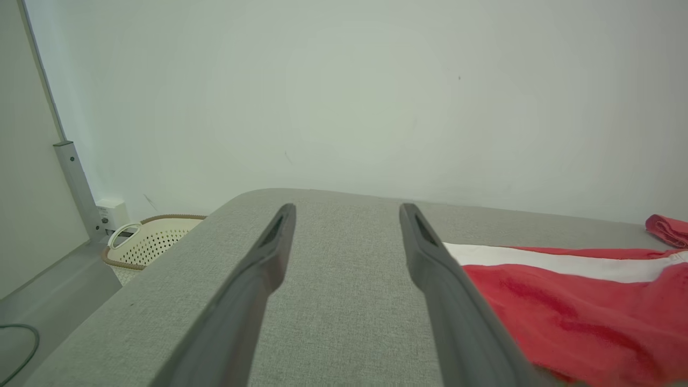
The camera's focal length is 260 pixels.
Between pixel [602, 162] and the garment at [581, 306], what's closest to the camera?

The garment at [581, 306]

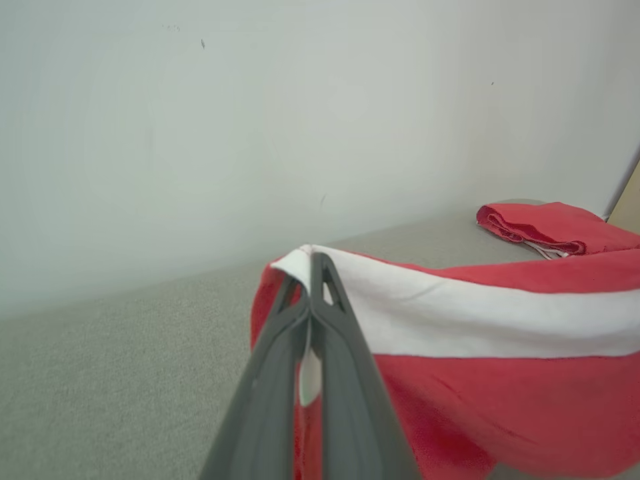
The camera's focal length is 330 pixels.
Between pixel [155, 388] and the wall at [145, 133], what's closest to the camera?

Pixel [155, 388]

